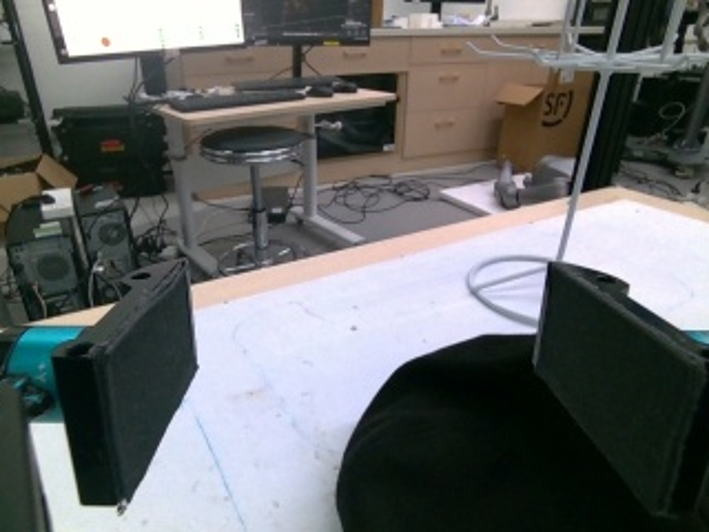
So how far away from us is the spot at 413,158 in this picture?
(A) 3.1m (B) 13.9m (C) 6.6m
(A)
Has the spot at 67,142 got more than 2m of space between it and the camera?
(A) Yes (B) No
(A)
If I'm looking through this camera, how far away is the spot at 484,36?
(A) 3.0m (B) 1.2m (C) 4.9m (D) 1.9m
(A)
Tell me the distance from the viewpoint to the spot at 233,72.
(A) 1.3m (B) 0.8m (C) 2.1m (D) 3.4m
(C)
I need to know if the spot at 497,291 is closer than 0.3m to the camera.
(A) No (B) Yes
(A)
